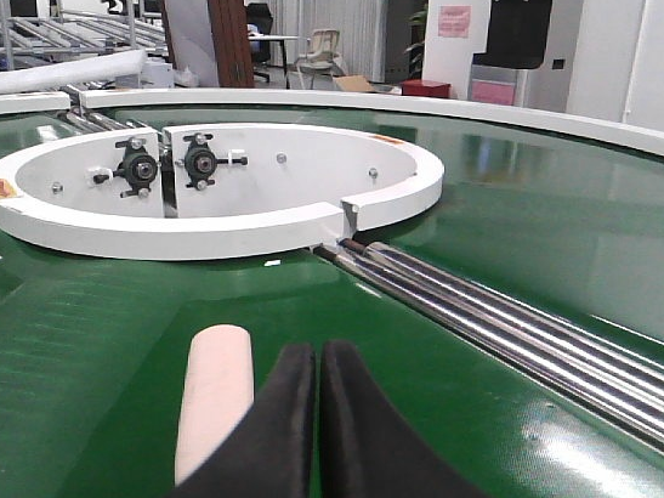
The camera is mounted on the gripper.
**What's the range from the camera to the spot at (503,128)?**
55.5in

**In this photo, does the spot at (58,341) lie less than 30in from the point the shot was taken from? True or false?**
True

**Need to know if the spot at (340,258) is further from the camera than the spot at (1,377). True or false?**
True

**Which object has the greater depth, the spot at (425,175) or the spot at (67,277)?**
The spot at (425,175)

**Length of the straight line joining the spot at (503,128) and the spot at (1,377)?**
48.3in

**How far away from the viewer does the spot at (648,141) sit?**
46.4in

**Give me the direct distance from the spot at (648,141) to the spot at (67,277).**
42.5in

